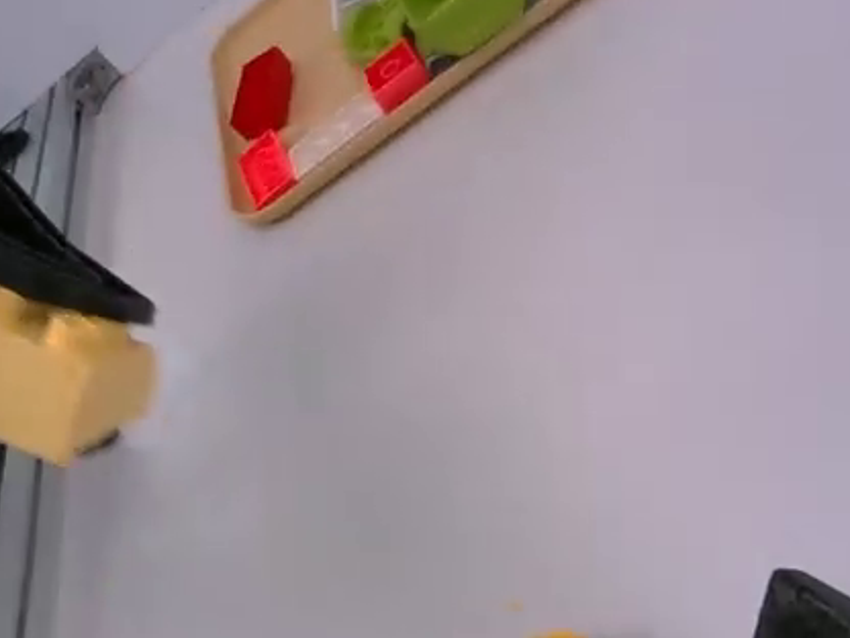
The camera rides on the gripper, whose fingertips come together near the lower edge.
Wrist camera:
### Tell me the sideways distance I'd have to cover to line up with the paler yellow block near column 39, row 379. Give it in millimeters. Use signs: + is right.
-57

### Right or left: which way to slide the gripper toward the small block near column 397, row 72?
right

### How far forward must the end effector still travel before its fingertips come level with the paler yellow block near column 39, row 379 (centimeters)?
5.0

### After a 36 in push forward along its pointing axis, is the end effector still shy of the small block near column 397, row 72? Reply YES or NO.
NO

